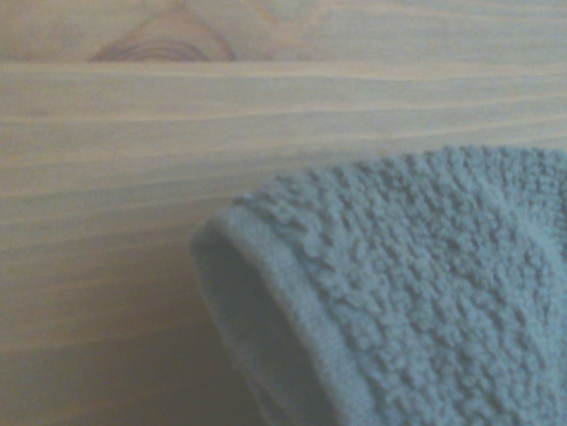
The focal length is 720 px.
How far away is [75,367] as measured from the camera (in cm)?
12.8

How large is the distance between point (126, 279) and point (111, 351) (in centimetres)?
1.3

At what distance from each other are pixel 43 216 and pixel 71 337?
0.022 m

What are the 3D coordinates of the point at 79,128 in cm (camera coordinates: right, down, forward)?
(-3.6, -1.5, 13.2)

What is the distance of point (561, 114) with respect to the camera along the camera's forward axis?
0.212 m

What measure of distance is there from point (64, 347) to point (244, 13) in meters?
0.076

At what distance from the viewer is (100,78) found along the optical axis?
0.444 ft

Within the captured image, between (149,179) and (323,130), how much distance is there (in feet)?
0.143

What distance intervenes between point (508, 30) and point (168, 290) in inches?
4.91

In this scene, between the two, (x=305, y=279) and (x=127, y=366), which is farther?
(x=127, y=366)

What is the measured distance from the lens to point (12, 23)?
0.419 feet

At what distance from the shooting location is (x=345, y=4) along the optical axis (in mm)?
170

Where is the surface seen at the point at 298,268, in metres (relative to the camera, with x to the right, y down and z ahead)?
(0.002, 0.008, 0.102)

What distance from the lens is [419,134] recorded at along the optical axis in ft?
0.587

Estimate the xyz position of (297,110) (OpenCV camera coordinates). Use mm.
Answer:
(3, -23, 159)

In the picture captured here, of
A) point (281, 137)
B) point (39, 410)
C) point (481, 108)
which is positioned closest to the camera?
point (39, 410)

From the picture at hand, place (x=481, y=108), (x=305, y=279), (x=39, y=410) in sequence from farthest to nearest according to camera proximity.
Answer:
1. (x=481, y=108)
2. (x=39, y=410)
3. (x=305, y=279)

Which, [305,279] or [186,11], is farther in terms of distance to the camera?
[186,11]

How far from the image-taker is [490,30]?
19.8 cm

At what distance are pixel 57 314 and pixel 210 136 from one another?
4.5 centimetres

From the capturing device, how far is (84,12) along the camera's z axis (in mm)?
135

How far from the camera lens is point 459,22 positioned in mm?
192
